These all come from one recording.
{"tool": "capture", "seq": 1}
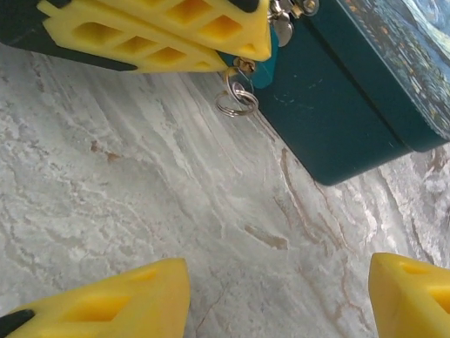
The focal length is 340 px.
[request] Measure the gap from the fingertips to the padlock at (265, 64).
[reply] Estimated at 6.9 centimetres.
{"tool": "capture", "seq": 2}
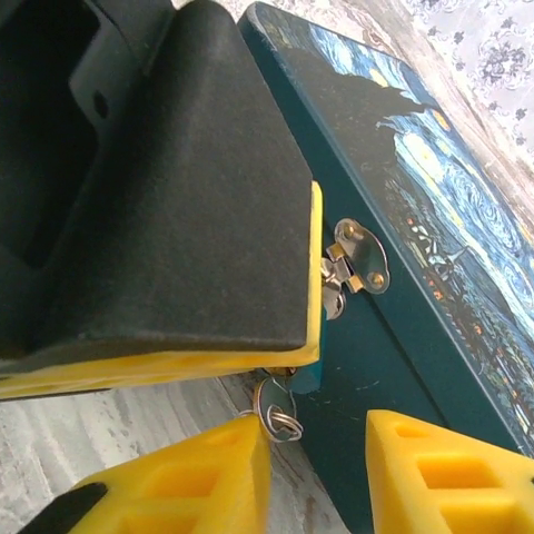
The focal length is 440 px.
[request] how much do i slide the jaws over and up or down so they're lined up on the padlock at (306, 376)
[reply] Approximately 0.3 centimetres left and 0.4 centimetres up.
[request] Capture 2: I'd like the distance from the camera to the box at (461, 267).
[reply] Approximately 14.0 centimetres.
